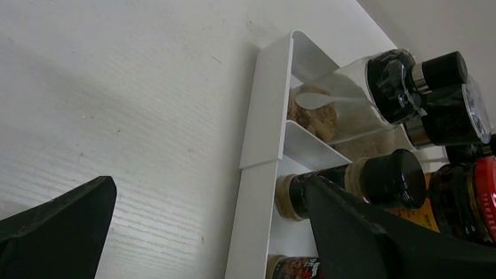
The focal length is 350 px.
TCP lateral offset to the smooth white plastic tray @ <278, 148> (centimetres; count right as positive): 4.7
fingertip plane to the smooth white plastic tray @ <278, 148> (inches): 2.9
